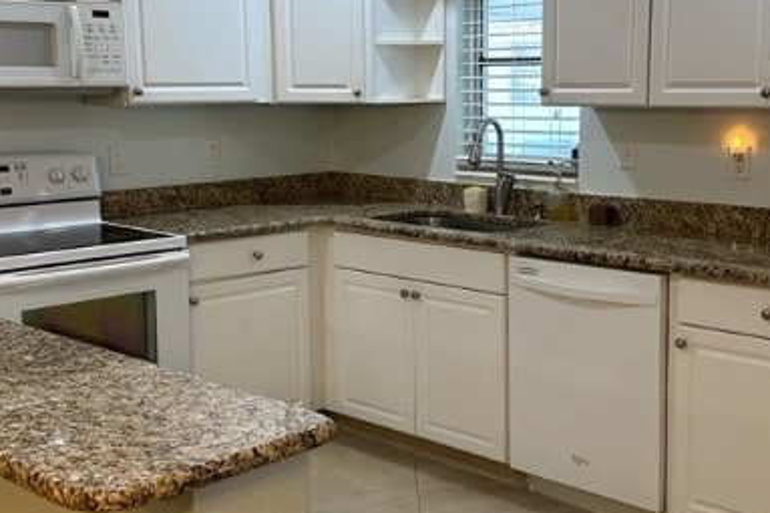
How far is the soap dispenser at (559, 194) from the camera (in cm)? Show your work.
Endpoints: (570, 159), (564, 222)
Actual span ≈ 24.7 cm
Span in the image = √((570 − 564)² + (222 − 159)²) = 63 px
Focal length ≈ 1060 px
Depth = focal length × actual span / span in the image = 1060 × 24.7 / 63 = 415.6 cm
